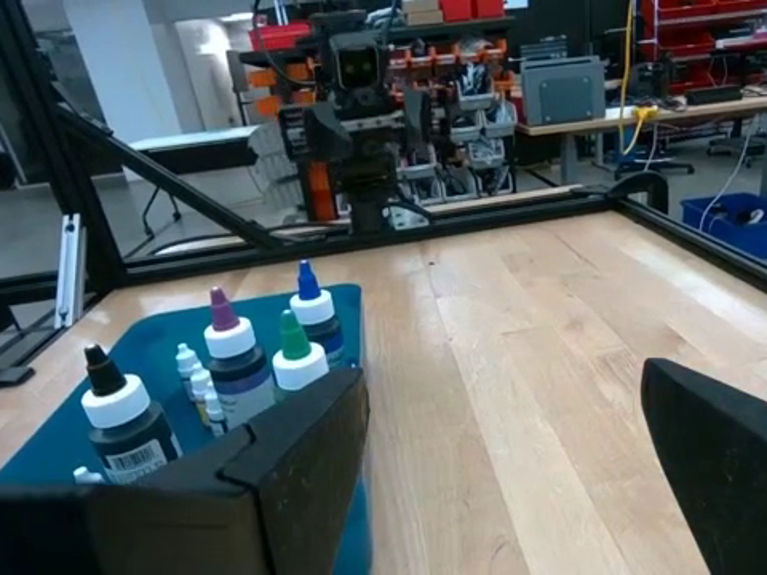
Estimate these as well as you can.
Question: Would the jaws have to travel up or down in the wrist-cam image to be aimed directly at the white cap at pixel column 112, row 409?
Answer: Should be down.

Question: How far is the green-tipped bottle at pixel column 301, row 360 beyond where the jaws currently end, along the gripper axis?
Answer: About 0.147 m along the axis.

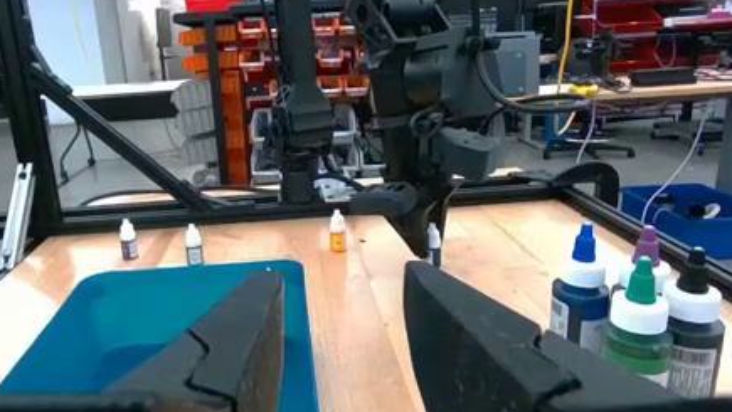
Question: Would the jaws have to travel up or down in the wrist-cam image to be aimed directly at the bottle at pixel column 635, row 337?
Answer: Should be down.

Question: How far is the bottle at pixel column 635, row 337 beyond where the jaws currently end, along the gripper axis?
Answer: About 0.150 m along the axis.

